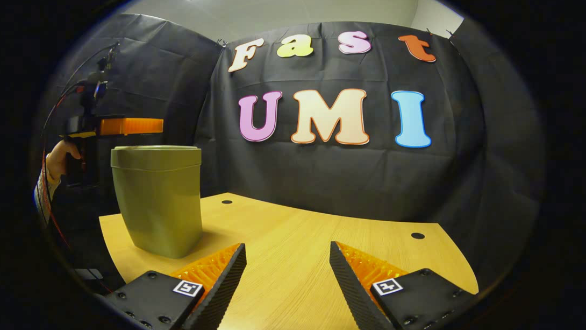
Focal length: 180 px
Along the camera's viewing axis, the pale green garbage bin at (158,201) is 270 mm out.
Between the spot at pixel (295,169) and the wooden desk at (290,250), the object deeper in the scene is the spot at pixel (295,169).
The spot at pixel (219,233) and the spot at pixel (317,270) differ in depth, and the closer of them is the spot at pixel (317,270).
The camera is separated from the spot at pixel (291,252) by 392 mm.
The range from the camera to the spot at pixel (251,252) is 378 mm.
